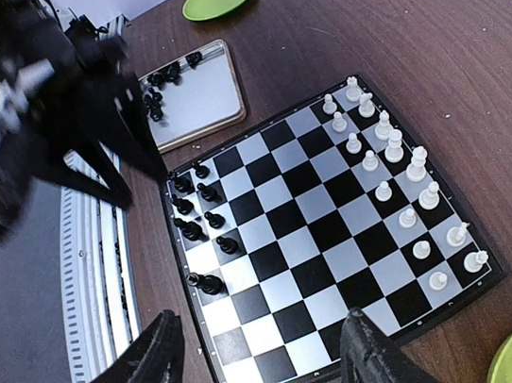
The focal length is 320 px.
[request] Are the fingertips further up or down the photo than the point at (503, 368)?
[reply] Up
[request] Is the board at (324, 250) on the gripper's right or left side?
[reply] Right
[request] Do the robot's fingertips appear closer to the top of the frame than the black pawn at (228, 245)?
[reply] No
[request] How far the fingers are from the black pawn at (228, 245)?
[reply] 21.6 centimetres
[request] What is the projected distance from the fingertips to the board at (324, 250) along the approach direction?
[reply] 15.9 centimetres
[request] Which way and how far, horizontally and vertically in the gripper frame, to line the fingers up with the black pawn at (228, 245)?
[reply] Left: 2.9 centimetres and down: 11.6 centimetres
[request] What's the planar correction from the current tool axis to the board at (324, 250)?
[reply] Right: 6.1 centimetres and down: 10.5 centimetres
